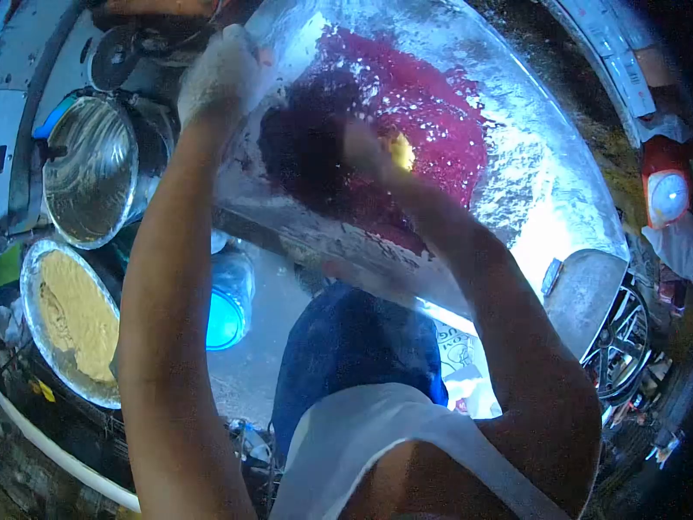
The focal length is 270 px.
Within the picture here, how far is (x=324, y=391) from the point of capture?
46.3cm

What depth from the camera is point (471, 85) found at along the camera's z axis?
43.3 cm

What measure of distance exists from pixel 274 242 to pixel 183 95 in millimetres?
205

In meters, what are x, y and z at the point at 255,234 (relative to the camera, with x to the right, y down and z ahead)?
(-0.109, -0.031, 0.307)

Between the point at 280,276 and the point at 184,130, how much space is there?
39.34 inches

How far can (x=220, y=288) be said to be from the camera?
87.5 centimetres

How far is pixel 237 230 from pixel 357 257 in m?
0.163

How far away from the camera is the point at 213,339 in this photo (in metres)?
0.877

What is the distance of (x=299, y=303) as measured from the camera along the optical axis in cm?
124.3

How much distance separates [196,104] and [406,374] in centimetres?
53.8

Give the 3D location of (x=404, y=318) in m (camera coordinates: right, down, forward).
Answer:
(0.138, 0.133, 0.601)

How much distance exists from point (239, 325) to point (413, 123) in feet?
2.806

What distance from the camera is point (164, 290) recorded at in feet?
0.544

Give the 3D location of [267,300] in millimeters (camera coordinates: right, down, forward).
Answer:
(-367, 192, 1206)

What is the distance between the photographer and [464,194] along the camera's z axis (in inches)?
22.98

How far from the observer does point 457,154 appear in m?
0.552

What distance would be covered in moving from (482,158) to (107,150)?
1032 millimetres

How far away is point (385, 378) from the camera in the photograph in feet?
1.520
